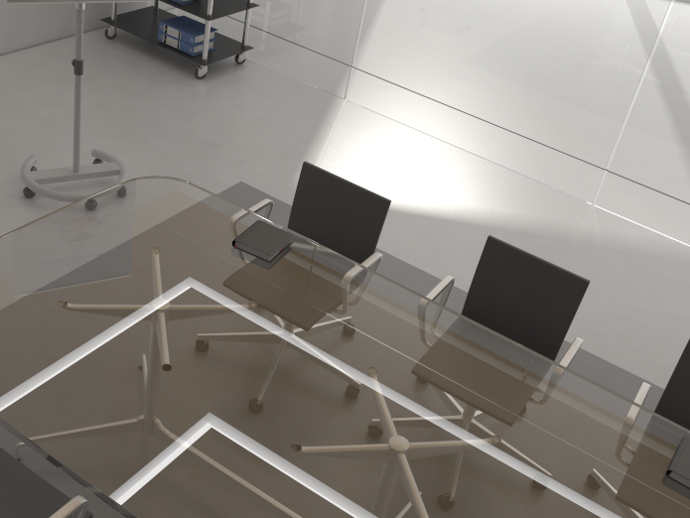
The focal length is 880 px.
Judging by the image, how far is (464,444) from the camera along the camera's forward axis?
8.48ft

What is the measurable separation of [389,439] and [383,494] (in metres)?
0.21

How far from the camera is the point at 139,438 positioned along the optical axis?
237 cm

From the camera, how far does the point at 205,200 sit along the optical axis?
342 cm

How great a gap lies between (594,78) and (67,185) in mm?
3115

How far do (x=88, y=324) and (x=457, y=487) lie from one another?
120cm

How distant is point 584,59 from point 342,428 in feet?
11.5

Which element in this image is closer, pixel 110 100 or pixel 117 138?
pixel 117 138

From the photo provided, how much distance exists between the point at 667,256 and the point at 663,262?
88 millimetres

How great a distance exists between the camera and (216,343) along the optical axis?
2.74m

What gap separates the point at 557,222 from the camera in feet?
17.5

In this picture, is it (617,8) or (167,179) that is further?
(617,8)

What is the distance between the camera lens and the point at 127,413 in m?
2.44

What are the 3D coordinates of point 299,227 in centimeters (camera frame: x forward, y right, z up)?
(376, -20, 13)

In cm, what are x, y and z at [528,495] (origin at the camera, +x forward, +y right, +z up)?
(247, 51, -66)

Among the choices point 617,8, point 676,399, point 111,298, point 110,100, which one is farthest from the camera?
point 110,100

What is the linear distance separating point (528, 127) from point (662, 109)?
833mm

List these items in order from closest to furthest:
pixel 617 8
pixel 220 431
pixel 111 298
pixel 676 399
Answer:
pixel 220 431 < pixel 111 298 < pixel 676 399 < pixel 617 8

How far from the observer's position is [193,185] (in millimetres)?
3500

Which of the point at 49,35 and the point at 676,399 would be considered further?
the point at 49,35

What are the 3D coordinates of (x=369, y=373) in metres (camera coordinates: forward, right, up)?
(2.76, 0.08, -0.36)

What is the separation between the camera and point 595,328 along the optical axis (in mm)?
4476

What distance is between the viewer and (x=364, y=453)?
8.13ft
